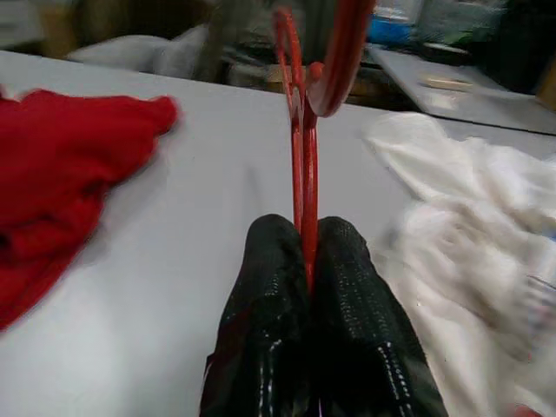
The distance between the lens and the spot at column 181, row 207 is 33 centimeters.
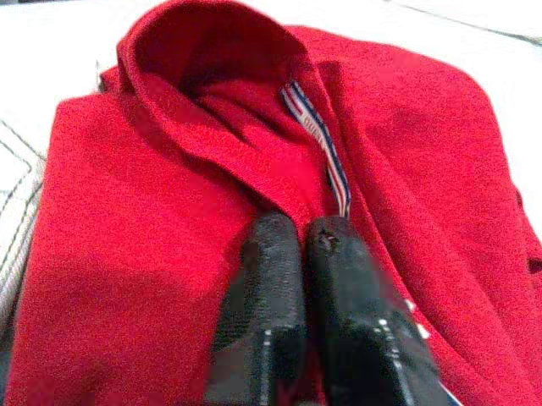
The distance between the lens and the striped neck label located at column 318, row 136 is 12 centimeters.
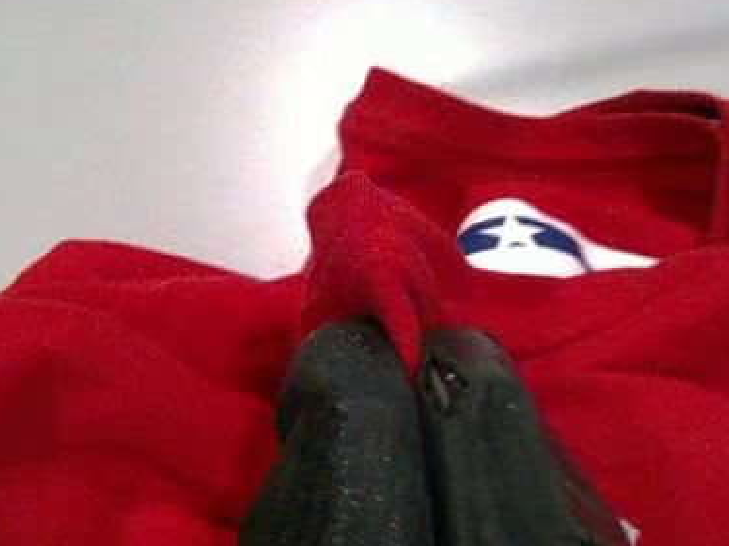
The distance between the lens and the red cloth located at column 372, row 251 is 9 centimeters.
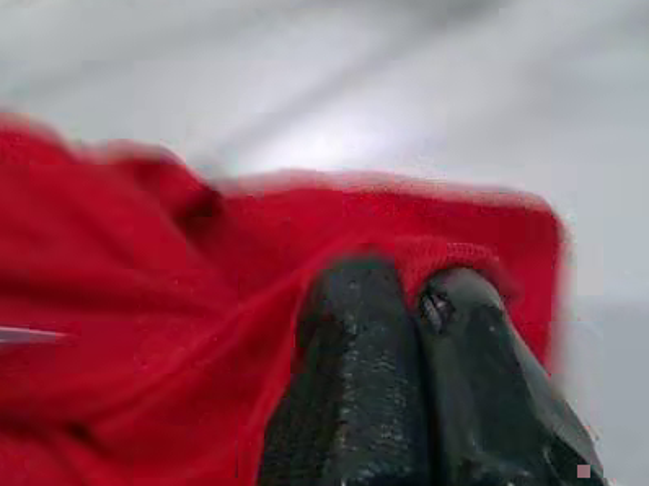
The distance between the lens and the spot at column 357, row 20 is 34 centimeters.
